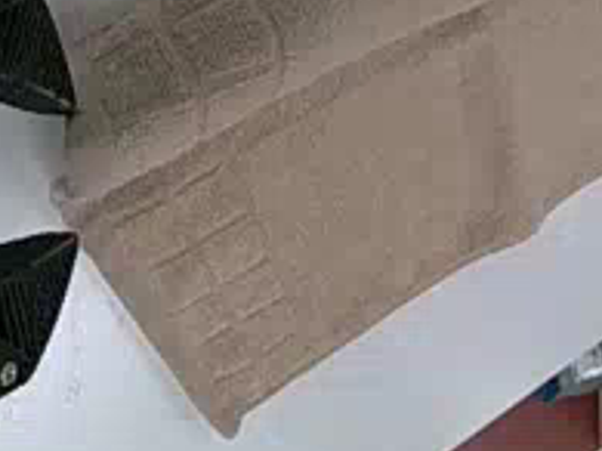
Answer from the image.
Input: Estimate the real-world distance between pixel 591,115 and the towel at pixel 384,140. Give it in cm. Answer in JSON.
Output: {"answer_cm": 14.7}
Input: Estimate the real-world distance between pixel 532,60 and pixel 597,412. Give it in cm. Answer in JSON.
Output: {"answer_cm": 267.3}
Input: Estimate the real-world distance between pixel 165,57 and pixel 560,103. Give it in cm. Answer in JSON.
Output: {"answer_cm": 23.7}
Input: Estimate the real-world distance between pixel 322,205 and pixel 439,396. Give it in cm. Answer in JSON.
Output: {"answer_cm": 20.8}
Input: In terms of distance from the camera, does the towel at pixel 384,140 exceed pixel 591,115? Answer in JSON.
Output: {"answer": false}
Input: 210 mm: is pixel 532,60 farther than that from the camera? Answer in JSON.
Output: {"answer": true}
